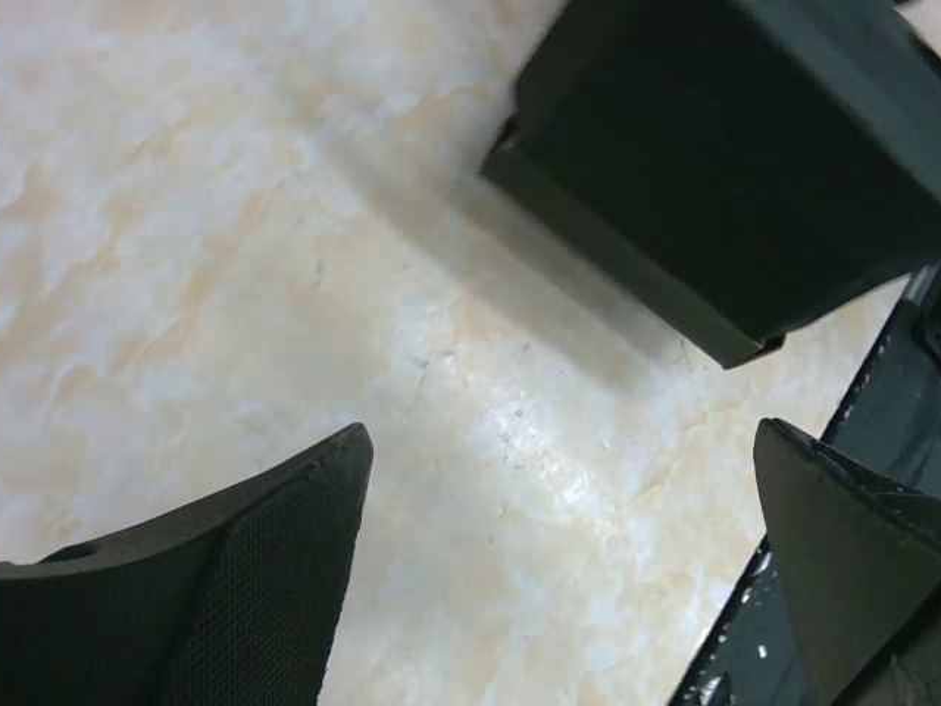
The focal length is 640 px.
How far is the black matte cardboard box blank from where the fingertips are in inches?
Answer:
4.3
